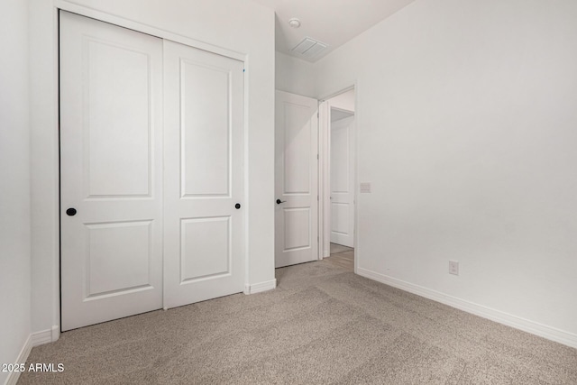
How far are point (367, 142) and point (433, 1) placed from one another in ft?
4.68

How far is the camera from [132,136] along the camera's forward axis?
2078mm

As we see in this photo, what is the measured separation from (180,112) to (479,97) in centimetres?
254

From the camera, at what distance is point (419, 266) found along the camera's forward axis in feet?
8.42

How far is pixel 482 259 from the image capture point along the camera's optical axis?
6.97 feet

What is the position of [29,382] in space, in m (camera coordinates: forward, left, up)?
(1.37, 1.38, -1.01)

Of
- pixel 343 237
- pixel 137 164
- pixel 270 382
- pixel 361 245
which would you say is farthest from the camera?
pixel 343 237

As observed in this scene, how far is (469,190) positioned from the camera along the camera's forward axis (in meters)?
2.21

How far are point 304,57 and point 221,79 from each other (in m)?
1.74

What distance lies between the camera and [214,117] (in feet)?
7.91

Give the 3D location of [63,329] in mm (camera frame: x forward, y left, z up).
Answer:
(1854, 1621, -987)

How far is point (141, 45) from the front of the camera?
2.12m

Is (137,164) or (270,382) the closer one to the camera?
(270,382)

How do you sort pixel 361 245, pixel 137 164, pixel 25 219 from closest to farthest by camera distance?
1. pixel 25 219
2. pixel 137 164
3. pixel 361 245

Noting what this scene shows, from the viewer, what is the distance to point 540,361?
5.14 ft

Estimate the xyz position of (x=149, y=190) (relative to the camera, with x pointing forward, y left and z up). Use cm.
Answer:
(215, 116, 2)

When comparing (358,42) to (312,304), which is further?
(358,42)

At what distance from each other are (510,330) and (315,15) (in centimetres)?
335

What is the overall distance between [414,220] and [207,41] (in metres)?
2.62

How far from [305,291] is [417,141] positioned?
1897 mm

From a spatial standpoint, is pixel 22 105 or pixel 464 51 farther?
pixel 464 51

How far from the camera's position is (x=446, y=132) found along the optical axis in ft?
7.73

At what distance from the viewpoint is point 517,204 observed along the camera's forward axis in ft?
6.37
